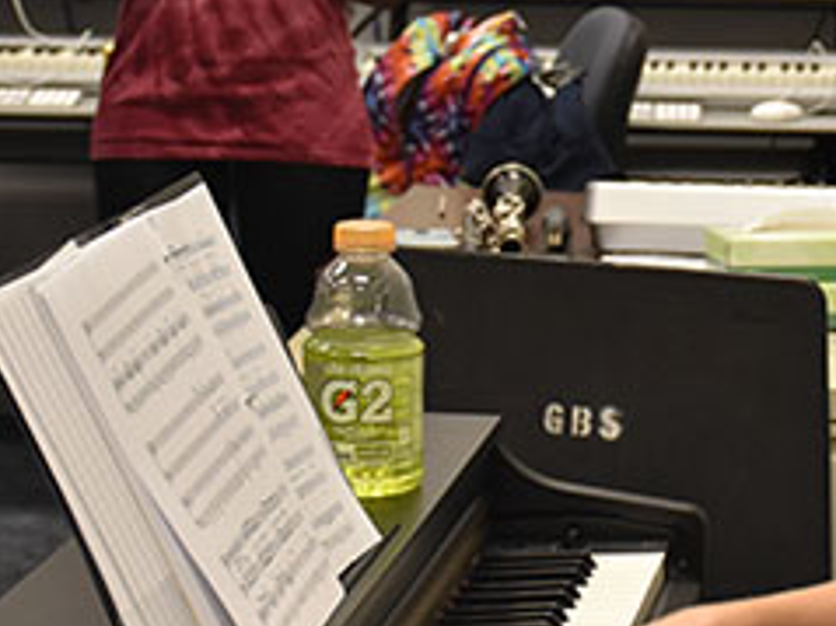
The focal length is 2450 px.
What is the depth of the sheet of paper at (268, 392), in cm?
158.9
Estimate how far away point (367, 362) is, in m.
1.85
